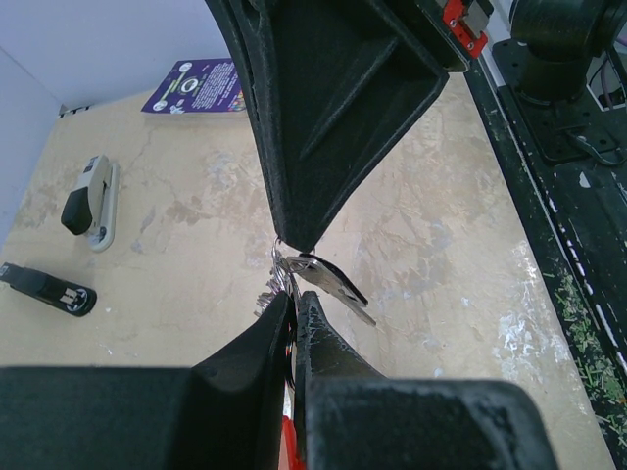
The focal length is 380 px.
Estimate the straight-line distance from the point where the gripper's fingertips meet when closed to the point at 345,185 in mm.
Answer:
48

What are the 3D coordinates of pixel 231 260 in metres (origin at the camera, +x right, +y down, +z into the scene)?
(-0.101, 0.026, 0.445)

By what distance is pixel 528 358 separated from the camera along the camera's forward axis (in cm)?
31.6

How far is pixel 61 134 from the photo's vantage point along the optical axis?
2.248ft

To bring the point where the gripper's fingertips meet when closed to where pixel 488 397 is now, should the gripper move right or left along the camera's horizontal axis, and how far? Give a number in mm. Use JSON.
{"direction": "right", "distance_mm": 22}

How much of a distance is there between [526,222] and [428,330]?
147 mm

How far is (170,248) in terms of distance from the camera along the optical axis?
0.480m

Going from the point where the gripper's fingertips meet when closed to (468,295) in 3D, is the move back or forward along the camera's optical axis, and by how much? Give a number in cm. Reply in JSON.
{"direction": "forward", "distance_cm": 20.6}

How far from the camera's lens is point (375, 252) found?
0.401 m

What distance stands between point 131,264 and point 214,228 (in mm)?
118

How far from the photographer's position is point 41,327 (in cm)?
47.6

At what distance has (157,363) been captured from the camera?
0.407 metres

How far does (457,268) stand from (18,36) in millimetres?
786

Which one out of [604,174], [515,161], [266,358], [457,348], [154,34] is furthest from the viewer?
[154,34]

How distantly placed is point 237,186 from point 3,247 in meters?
0.391

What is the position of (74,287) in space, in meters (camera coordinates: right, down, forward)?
(-0.301, 0.061, 0.466)

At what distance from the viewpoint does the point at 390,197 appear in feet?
1.408

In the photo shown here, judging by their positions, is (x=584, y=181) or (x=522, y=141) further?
(x=522, y=141)

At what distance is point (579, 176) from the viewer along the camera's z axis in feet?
1.238

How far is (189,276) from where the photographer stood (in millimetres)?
451

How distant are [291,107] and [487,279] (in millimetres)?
300

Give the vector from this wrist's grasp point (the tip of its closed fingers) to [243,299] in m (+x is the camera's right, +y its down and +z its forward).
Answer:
(-0.074, 0.042, 0.269)

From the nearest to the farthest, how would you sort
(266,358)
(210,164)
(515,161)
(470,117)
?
(266,358) < (515,161) < (470,117) < (210,164)

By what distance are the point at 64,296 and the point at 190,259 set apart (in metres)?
0.149

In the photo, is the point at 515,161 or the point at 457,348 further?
the point at 515,161

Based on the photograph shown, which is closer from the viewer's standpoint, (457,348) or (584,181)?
(457,348)

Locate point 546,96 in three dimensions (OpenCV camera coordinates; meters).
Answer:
(0.248, -0.155, 0.411)
